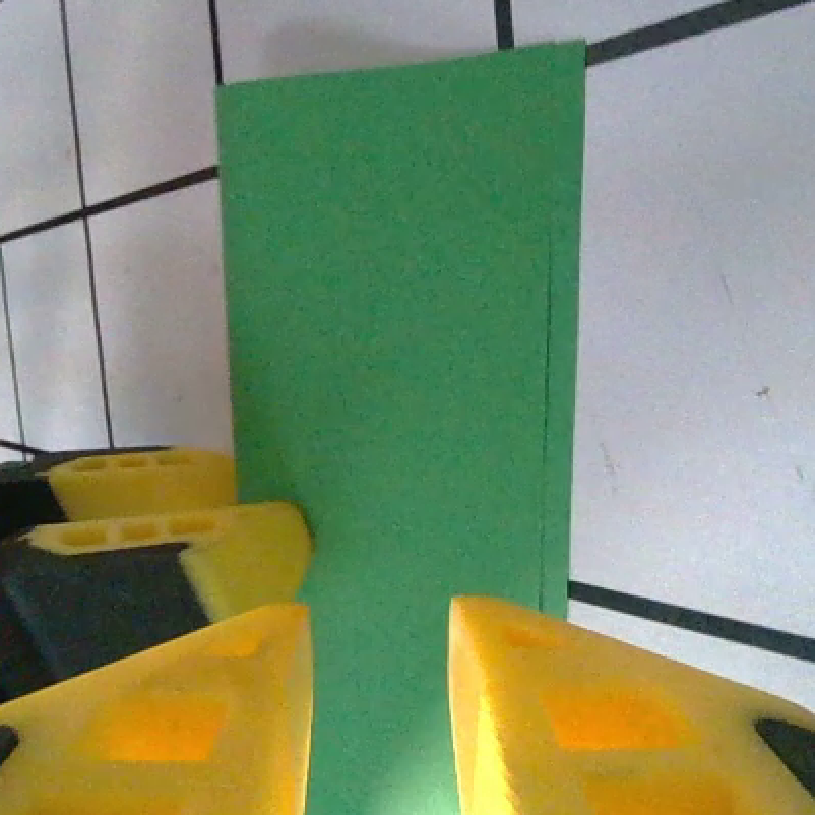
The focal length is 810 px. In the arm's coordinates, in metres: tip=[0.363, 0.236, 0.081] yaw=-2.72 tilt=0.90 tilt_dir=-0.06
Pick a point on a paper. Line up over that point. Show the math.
Paper: pixel (401, 297)
Spot straight below the gripper: (676, 513)
Gap right in the image ≈ -0.059 m
Gap up in the image ≈ 0.037 m
Image right, in the arm's axes = (cos(yaw), sin(yaw)) = (cos(-2.72), sin(-2.72)) = (-0.912, -0.409)
Image up, in the arm's axes = (-sin(yaw), cos(yaw)) = (0.409, -0.912)
Move = gap right * image right + gap up * image up = -0.059 * (-0.912, -0.409) + 0.037 * (0.409, -0.912) = (0.069, -0.010) m
Target = tip + move = (0.363, 0.236) + (0.069, -0.010) = (0.432, 0.226) m
Length of the move = sqrt(0.069^2 + (-0.010)^2) = 0.070 m
Already lined up (within 0.02 m)? 0.070 >= 0.02, so no
